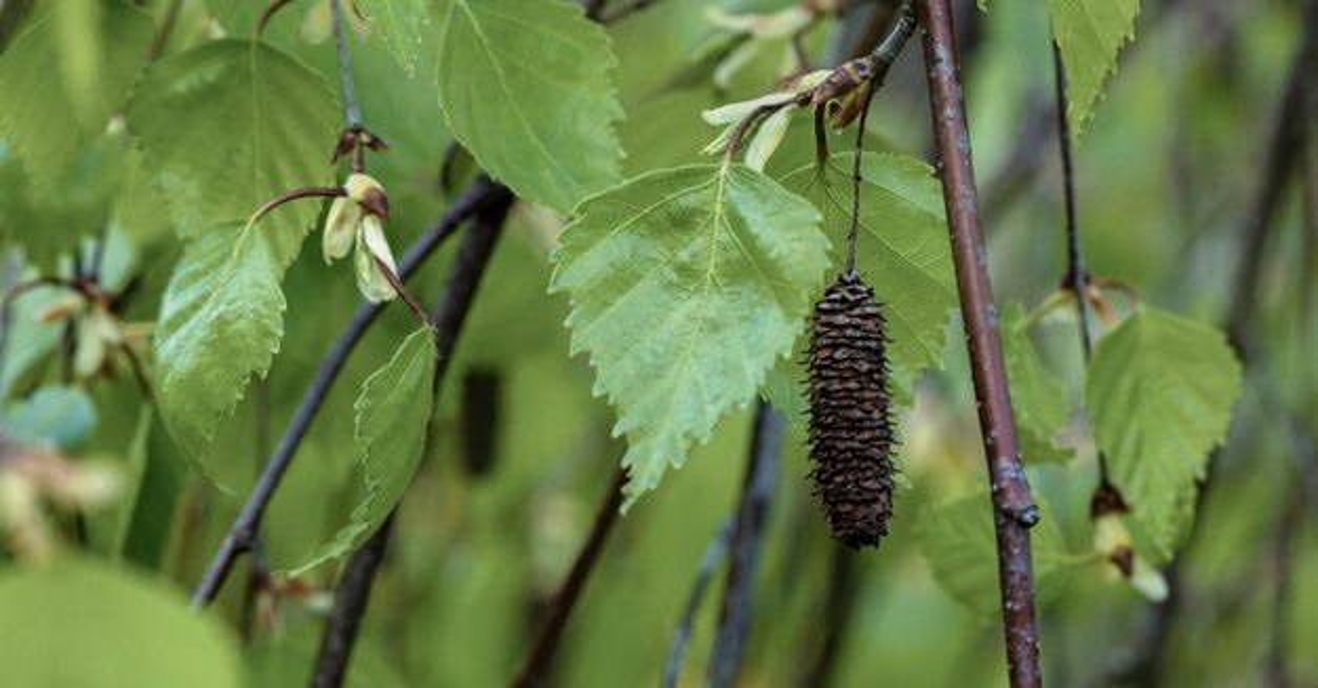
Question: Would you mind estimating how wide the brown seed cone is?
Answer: 0.8 cm

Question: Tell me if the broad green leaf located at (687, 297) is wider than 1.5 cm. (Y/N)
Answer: Y

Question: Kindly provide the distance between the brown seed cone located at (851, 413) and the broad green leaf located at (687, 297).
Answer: 2.1 cm

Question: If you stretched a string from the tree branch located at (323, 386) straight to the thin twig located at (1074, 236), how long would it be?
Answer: 9.7 cm

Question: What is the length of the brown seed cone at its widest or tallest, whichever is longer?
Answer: 2.8 cm

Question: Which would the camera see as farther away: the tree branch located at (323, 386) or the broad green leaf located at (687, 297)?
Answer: the tree branch

